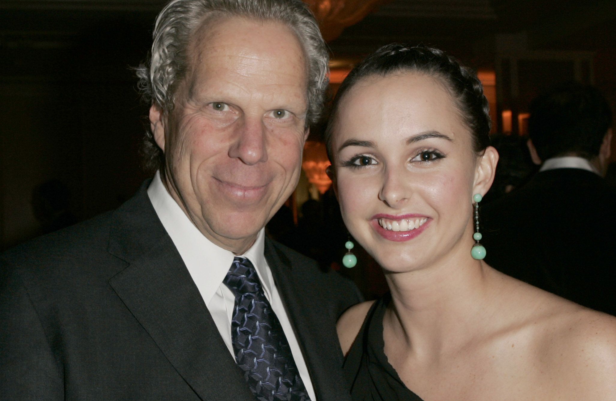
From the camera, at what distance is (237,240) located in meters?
1.43

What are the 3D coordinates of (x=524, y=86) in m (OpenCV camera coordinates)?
(2.40, -1.27, 7.47)

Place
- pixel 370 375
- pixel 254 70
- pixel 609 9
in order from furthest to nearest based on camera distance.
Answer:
pixel 609 9 → pixel 370 375 → pixel 254 70

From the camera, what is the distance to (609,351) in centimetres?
130

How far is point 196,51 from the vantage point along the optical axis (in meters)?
1.44

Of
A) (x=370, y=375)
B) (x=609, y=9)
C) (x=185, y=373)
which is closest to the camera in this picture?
(x=185, y=373)

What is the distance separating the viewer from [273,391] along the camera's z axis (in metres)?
1.32

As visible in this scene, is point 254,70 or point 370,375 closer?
point 254,70

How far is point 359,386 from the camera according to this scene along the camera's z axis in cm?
167

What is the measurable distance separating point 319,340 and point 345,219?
30 cm

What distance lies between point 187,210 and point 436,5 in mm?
5637

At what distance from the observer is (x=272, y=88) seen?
1414mm

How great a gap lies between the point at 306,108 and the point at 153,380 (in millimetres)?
684

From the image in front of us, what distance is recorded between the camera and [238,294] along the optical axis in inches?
56.1

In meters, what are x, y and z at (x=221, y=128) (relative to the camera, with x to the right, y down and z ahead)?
(-0.19, -0.15, 1.42)

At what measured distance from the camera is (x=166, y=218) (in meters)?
1.44

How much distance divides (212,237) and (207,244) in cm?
2

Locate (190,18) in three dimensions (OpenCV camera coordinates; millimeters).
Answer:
(-259, -398, 1458)

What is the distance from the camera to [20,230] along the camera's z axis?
957 cm

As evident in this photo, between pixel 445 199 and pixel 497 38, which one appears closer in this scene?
pixel 445 199

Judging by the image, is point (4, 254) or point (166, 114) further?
point (166, 114)

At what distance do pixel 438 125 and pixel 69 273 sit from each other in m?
0.84

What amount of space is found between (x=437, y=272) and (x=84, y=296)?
0.80 m
